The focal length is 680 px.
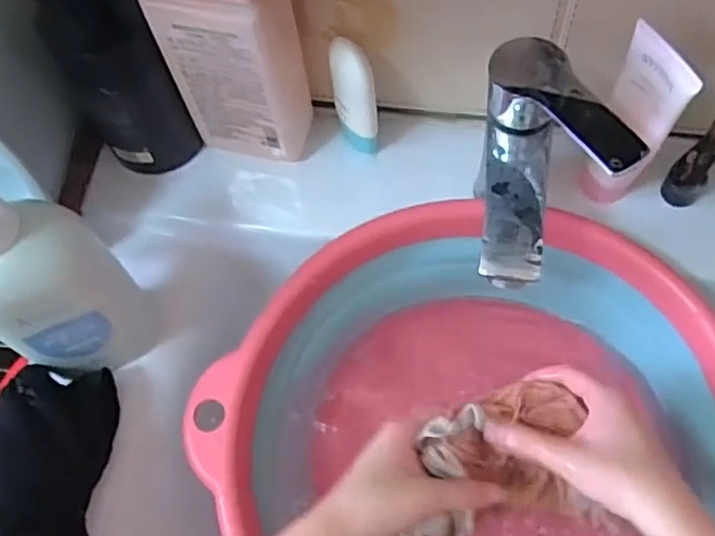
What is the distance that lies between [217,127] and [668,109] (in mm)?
342

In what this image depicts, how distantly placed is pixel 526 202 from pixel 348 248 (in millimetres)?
148

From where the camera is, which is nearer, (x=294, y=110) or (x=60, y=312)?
(x=60, y=312)

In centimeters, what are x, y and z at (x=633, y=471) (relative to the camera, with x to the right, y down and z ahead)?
(15.9, 11.7, 38.7)

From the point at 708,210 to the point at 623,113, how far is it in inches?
5.84

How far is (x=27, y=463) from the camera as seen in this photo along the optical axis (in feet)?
1.512

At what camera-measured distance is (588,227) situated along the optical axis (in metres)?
0.504

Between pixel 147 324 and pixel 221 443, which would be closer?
pixel 221 443

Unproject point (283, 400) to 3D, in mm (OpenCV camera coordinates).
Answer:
(-57, 101, 525)

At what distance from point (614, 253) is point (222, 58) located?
0.316 m

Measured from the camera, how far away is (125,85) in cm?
52.0

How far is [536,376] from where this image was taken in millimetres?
462

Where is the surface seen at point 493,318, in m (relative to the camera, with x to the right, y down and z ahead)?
(0.127, 0.047, 0.635)

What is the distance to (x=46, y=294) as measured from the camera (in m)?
0.432

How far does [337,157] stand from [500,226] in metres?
0.224

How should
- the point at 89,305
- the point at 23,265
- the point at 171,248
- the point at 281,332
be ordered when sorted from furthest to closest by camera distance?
the point at 171,248 → the point at 281,332 → the point at 89,305 → the point at 23,265

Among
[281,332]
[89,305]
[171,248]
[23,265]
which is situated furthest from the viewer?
[171,248]

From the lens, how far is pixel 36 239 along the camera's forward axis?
1.334ft

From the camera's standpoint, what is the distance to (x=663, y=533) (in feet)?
1.185

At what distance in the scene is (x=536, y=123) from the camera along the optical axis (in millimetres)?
447

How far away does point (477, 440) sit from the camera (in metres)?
0.441

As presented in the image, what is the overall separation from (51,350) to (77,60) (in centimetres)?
21.5

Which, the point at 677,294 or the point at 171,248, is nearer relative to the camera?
the point at 677,294
